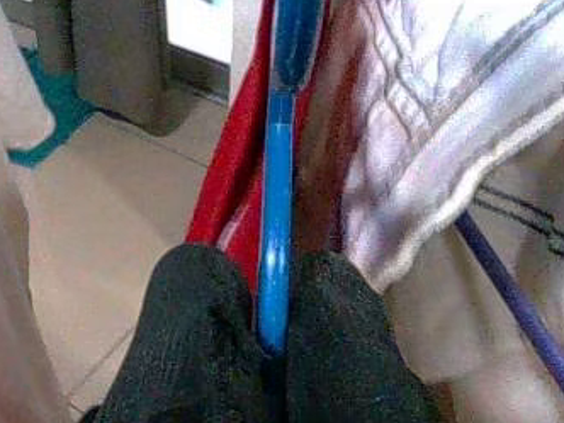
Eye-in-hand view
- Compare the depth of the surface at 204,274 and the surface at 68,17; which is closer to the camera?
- The surface at 204,274.
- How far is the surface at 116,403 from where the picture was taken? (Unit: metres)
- About 0.066 metres.
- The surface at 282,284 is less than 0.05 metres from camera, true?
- No.
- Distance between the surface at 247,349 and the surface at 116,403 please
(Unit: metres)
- About 0.016 metres.
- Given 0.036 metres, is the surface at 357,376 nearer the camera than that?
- No.
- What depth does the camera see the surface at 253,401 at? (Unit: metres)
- About 0.071 metres.
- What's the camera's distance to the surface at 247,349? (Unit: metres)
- About 0.075 metres.
